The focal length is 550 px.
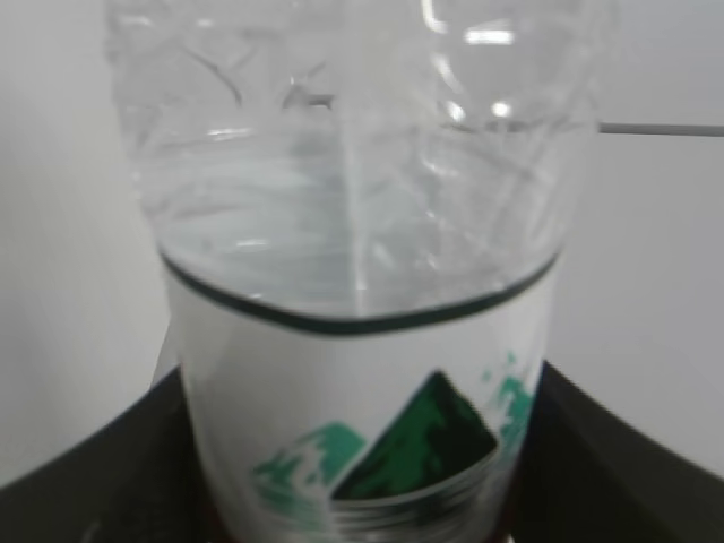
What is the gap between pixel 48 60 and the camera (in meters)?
0.200

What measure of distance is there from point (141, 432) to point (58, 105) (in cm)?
16.8

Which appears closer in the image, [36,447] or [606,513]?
[606,513]

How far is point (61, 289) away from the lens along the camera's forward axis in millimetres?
210

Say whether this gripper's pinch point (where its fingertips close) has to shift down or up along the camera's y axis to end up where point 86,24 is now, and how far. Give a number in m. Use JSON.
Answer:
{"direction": "up", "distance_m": 0.114}

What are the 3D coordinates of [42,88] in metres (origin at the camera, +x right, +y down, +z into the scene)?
(-0.114, -0.057, 0.198)

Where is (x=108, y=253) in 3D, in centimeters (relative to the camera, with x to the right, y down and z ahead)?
(-10.8, 0.1, 23.6)

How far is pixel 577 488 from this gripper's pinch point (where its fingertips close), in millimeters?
56

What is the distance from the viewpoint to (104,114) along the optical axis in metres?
0.230

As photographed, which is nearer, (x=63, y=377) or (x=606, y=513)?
(x=606, y=513)

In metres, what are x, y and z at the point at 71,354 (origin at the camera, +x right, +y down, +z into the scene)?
(-0.113, 0.040, 0.216)

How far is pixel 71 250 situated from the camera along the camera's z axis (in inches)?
8.44

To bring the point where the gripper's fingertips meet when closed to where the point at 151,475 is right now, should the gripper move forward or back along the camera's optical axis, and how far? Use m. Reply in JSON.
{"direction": "back", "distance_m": 0.047}

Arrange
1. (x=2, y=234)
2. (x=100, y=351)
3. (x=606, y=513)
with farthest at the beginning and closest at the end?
(x=100, y=351), (x=2, y=234), (x=606, y=513)

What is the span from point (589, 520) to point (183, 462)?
0.059m

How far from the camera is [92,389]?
22.9 centimetres

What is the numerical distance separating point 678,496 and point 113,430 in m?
0.074

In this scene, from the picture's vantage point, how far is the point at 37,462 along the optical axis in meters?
0.201

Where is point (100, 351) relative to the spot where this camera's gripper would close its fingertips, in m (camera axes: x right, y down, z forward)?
(-0.109, 0.016, 0.112)

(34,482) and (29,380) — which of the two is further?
(29,380)

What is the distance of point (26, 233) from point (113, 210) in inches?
1.90

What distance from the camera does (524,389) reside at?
0.311 feet

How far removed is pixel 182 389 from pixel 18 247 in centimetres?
13.2

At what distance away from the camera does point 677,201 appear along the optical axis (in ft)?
1.052

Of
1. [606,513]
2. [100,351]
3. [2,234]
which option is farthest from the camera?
[100,351]

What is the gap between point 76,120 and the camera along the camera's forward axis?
0.215 meters
